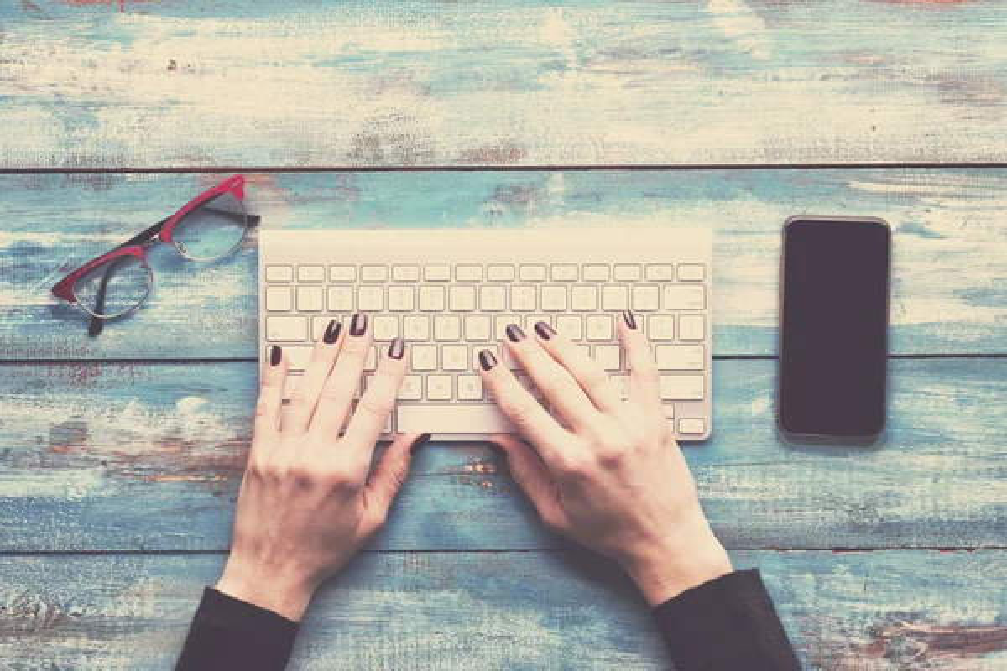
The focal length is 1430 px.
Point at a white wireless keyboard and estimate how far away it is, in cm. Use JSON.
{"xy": [490, 299], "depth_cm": 88.9}
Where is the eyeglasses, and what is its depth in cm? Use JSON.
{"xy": [131, 267], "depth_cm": 91.0}
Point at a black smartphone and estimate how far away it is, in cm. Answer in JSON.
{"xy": [833, 327], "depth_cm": 90.2}
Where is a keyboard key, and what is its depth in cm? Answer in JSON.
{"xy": [453, 418], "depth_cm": 89.0}
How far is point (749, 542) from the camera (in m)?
0.911
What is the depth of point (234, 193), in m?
0.900
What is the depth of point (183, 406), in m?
0.911
